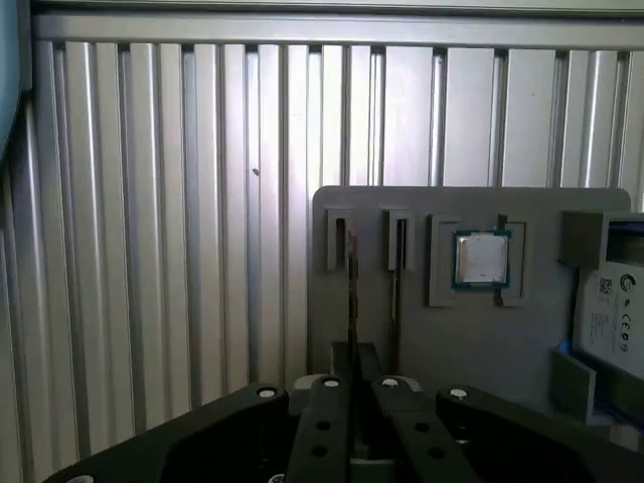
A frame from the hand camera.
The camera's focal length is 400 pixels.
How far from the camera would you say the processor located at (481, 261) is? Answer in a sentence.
The processor located at (481, 261) sits about 24.3 cm away.
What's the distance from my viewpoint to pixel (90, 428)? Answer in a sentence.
Its depth is about 26.9 cm.
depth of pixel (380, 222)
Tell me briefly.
24.8 cm.
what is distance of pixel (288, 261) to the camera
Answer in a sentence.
That's 26.0 cm.
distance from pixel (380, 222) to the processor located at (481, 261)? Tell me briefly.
Straight line: 6.6 cm.
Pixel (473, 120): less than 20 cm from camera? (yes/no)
no
